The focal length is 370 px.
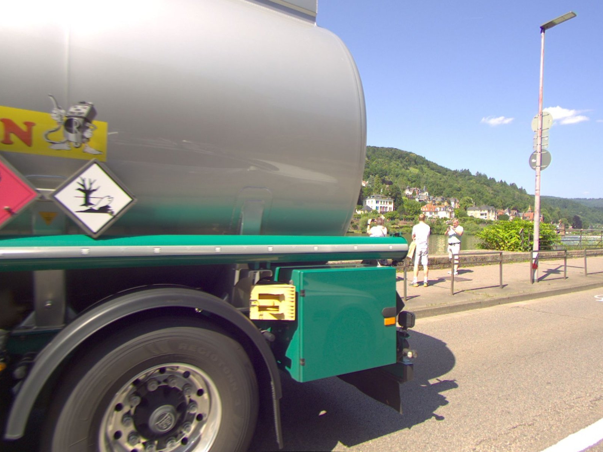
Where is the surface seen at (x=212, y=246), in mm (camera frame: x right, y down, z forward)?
(-483, 107, 2016)

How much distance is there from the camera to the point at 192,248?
6.38 ft

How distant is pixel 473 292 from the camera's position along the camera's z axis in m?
8.20

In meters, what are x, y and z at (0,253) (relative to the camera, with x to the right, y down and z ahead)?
(-1.24, 0.11, 1.54)

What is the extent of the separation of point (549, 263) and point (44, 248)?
16608 mm

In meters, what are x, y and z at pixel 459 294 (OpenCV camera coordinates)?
(3.43, 1.44, 7.98)

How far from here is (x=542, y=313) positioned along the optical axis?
6710 millimetres

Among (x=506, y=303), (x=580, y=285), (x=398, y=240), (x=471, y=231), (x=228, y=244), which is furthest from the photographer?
(x=471, y=231)

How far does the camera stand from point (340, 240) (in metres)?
2.46

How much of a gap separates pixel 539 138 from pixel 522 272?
3.99 m

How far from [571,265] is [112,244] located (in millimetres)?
15584

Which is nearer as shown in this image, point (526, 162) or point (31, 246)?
point (31, 246)

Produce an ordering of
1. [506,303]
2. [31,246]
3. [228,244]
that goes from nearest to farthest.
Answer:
1. [31,246]
2. [228,244]
3. [506,303]

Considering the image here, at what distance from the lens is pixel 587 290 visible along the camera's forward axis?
9383 millimetres

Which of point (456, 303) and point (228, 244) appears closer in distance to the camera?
point (228, 244)

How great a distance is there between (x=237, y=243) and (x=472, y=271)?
36.7 feet

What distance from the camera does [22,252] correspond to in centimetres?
159

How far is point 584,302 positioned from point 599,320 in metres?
1.55

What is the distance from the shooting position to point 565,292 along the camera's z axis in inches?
362

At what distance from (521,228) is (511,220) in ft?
3.51

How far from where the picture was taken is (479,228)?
21610mm

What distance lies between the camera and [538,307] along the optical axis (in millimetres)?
7327

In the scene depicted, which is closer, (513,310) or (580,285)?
(513,310)
